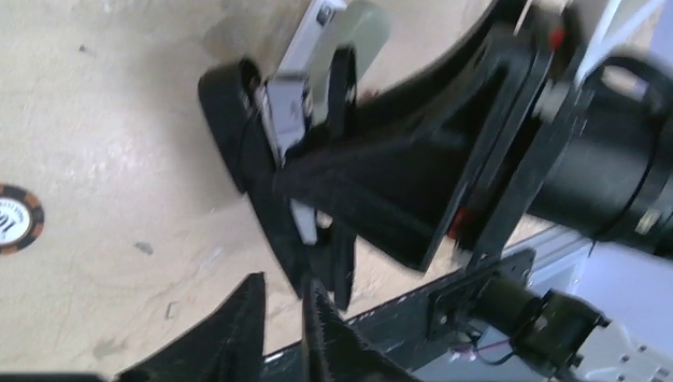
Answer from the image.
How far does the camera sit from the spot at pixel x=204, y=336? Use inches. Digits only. 3.5
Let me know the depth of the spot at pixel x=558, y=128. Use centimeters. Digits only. 14.8
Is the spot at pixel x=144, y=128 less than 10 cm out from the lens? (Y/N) N
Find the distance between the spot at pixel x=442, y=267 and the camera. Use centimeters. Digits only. 52.8
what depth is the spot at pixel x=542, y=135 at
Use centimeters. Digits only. 15.1
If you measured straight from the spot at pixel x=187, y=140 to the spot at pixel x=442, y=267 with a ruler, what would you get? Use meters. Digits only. 0.345
